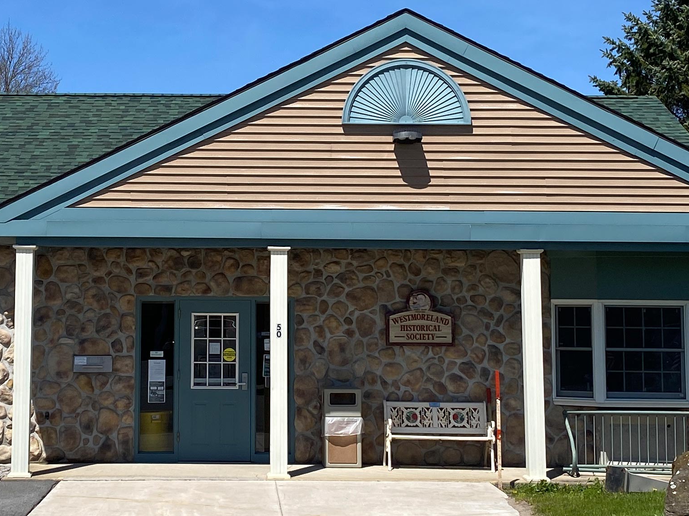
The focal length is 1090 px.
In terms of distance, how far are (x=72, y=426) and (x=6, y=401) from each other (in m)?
0.79

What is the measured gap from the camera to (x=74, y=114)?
51.0 ft

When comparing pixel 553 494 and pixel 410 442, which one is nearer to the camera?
pixel 553 494

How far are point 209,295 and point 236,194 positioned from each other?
6.07 feet

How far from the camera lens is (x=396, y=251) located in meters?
12.9

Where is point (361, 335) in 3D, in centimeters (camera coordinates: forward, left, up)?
(1286, -21, -91)

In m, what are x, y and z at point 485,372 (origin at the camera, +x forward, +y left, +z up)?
(12.78, -1.67, -1.36)

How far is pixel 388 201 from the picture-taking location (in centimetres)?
1147

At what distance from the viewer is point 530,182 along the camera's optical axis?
11477 mm

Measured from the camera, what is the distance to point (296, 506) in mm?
10022

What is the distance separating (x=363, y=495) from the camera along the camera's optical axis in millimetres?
10664

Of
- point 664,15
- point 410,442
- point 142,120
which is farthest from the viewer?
point 664,15

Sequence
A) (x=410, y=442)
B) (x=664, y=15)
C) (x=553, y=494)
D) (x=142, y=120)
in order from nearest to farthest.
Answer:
(x=553, y=494) → (x=410, y=442) → (x=142, y=120) → (x=664, y=15)

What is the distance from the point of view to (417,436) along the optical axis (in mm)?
12308

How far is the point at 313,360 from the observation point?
12868mm

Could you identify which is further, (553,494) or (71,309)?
(71,309)

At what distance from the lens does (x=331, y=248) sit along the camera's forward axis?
489 inches

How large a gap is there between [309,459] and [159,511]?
3.32m

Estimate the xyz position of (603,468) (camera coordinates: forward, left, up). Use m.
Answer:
(11.76, -2.84, -2.32)

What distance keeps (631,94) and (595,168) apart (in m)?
14.0

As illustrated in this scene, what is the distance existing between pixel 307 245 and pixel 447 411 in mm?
2678

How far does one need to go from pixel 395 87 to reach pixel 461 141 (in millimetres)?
908

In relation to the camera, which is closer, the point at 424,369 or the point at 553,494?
the point at 553,494
